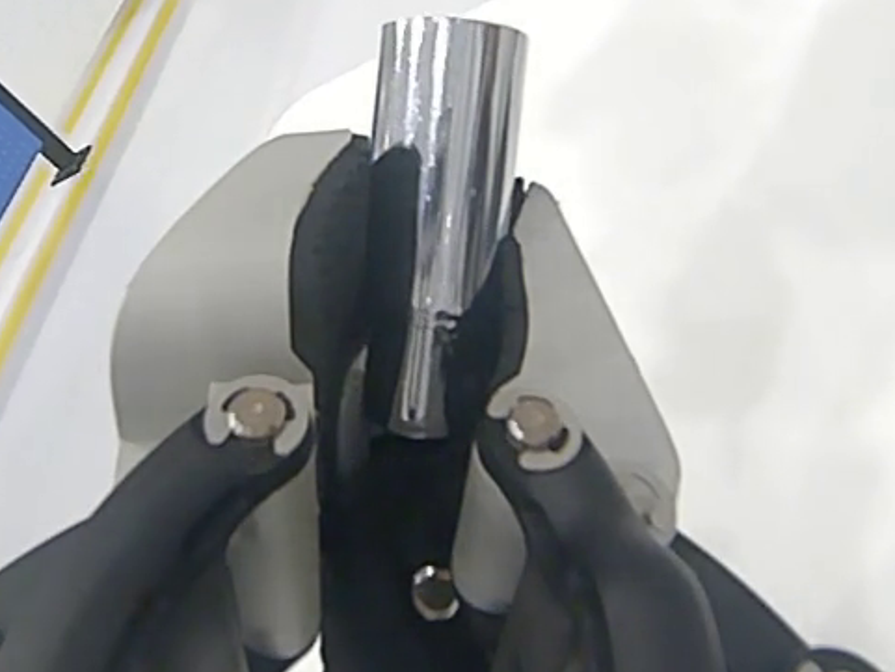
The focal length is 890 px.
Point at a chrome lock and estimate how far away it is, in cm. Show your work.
Position in the image: (447, 129)
Endpoints: (412, 438), (457, 17)
Span in the image = √((457 − 412)² + (438 − 17)²) = 423 px
Physical span ≈ 5.1 cm
Depth = focal length × physical span ÷ span in the image = 890 × 5.1 ÷ 423 = 10.7 cm
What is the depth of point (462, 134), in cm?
10.6
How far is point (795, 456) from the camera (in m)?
0.351
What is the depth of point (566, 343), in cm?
10.1
